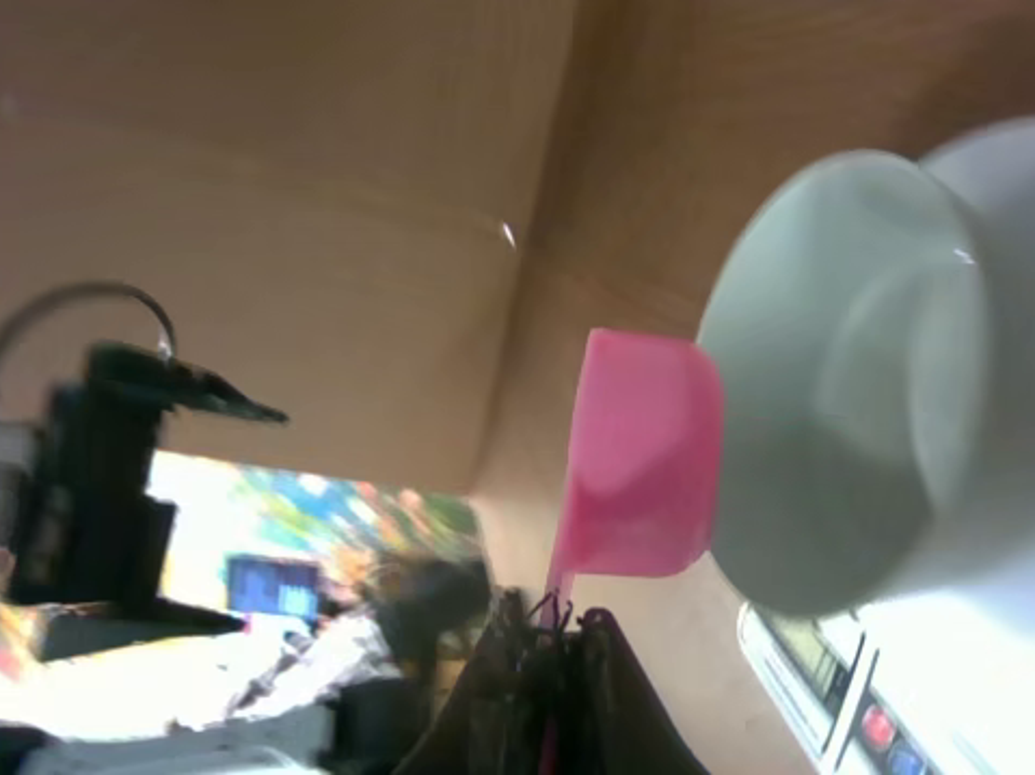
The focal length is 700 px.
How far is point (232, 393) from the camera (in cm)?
34.1
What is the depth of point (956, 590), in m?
0.179
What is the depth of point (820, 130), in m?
0.340
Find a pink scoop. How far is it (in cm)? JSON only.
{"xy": [647, 411], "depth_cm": 11.7}
